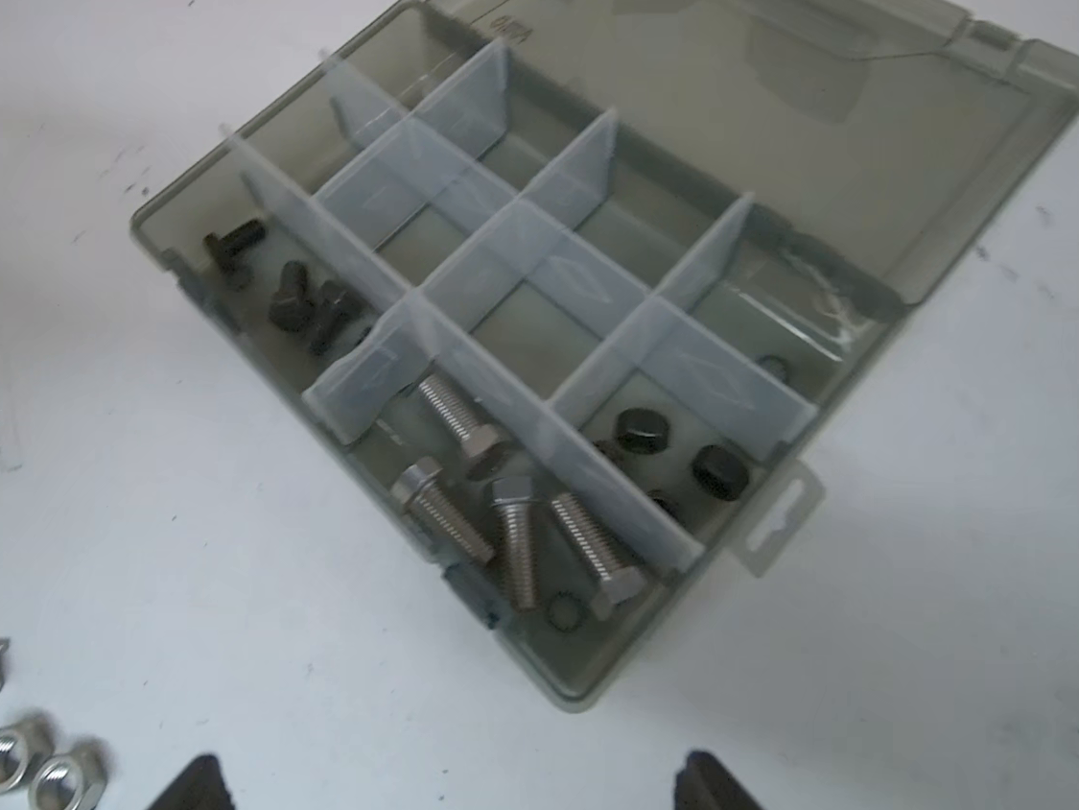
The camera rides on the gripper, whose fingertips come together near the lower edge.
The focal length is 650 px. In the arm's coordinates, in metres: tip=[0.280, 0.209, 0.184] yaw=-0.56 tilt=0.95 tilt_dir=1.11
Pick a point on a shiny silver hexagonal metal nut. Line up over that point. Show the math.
Shiny silver hexagonal metal nut: at (13, 751)
Spot straight below the gripper: (507, 779)
Offset right in the picture ≈ -0.206 m
Offset up in the picture ≈ 0.010 m
Picture right, in the arm's axes = (cos(yaw), sin(yaw)) = (cos(-0.56), sin(-0.56)) = (0.847, -0.531)
Picture up, in the arm's axes = (-sin(yaw), cos(yaw)) = (0.531, 0.847)
Move = offset right × picture right + offset up × picture up = -0.206 × (0.847, -0.531) + 0.010 × (0.531, 0.847) = (-0.169, 0.118) m
Target = tip + move = (0.280, 0.209) + (-0.169, 0.118) = (0.111, 0.327) m
Length of the move = √((-0.169)² + 0.118²) = 0.206 m
Lined up to begin with (within 0.02 m)? 0.206 ≥ 0.02, so no
